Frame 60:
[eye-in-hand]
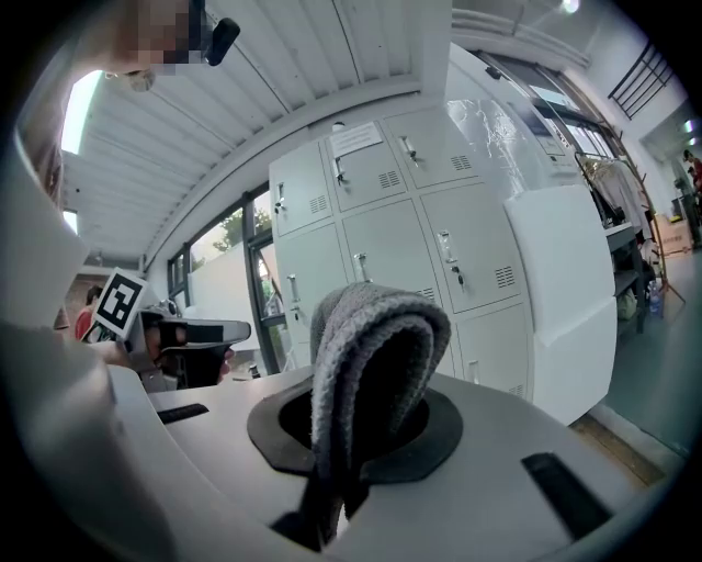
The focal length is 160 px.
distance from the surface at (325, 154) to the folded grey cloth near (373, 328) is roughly 833 millimetres
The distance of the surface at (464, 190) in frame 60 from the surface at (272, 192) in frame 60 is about 816 millimetres.
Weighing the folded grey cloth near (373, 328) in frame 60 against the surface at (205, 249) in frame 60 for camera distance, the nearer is the folded grey cloth near (373, 328) in frame 60.
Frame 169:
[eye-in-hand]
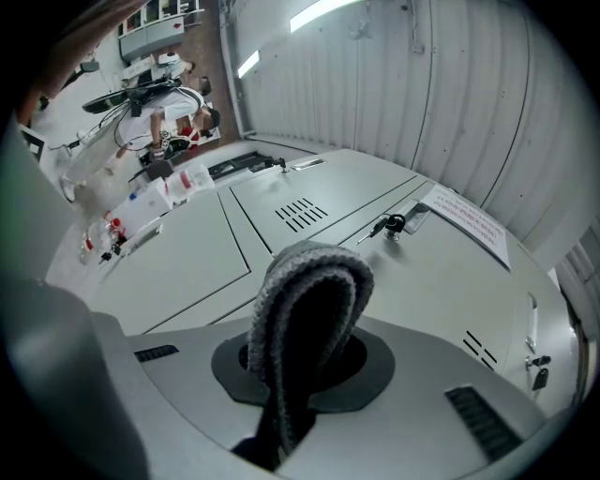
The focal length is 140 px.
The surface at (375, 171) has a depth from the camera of 322 millimetres.
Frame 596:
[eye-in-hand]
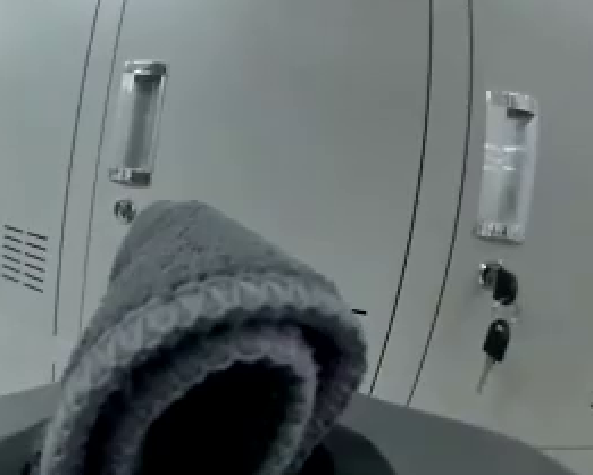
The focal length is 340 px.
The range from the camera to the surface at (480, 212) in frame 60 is 464 millimetres.
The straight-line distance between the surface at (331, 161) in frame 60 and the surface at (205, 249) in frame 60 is 2655 millimetres.
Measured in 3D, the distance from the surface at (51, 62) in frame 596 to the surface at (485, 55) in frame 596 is 381 millimetres.
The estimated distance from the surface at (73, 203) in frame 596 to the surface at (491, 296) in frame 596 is 349 millimetres.
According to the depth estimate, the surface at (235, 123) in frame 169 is 3408 millimetres from the camera.
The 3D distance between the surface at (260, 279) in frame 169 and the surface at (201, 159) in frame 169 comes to 4686 millimetres.
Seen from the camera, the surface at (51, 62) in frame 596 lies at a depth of 250 millimetres.
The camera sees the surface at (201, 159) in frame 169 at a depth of 3113 millimetres.
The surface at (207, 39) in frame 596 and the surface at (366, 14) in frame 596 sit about 125 millimetres from each other.
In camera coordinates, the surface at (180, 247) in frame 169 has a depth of 185 millimetres.
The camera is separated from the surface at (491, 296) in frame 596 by 253 millimetres.
